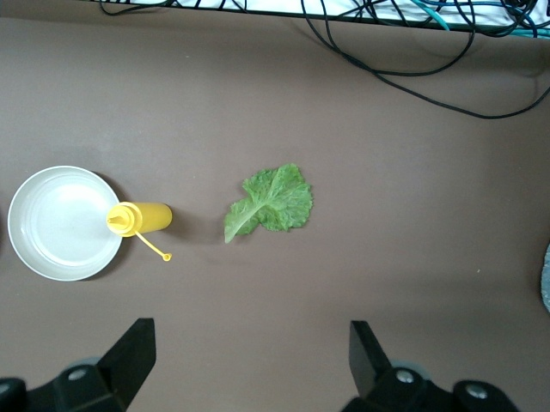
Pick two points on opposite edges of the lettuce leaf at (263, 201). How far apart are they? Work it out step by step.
Physical size ≈ 14.2 cm
Edge pixels: (231, 208), (311, 192)
Apparent size = sqrt((311 - 231)^2 + (208 - 192)^2) = 82 px
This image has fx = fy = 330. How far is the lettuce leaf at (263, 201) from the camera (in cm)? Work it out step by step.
Distance = focal length * physical size / apparent size = 330 * 14.2 / 82 = 57.1 cm
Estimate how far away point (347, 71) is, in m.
0.585
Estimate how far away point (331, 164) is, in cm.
58.9
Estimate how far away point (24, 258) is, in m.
0.568
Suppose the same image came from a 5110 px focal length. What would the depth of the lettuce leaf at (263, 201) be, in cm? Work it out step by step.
Distance = focal length * physical size / apparent size = 5110 * 14.2 / 82 = 884.9 cm
